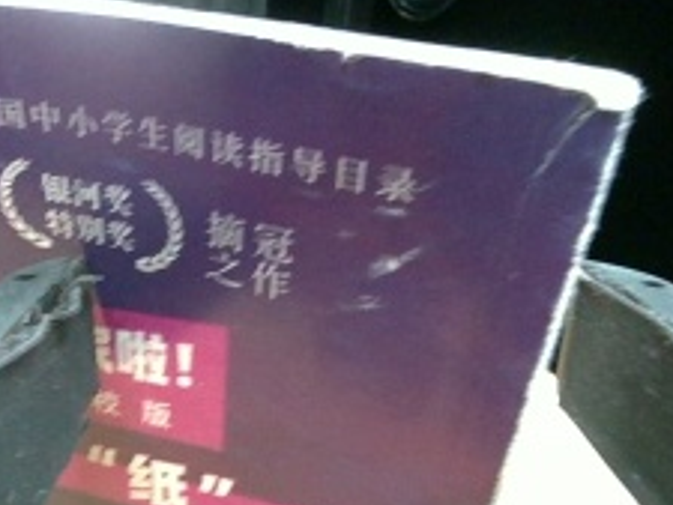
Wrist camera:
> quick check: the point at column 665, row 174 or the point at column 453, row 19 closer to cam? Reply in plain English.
Going with the point at column 665, row 174.
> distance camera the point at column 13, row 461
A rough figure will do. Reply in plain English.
Estimated at 66 millimetres.
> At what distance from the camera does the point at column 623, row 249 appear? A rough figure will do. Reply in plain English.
It's about 1248 millimetres away.
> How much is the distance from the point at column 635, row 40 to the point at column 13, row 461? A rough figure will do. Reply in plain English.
approx 1292 millimetres
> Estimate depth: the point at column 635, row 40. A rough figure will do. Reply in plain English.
The depth is 1173 millimetres.
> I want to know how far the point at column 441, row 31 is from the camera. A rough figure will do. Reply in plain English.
Looks like 1478 millimetres.
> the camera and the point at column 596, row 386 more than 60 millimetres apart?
yes
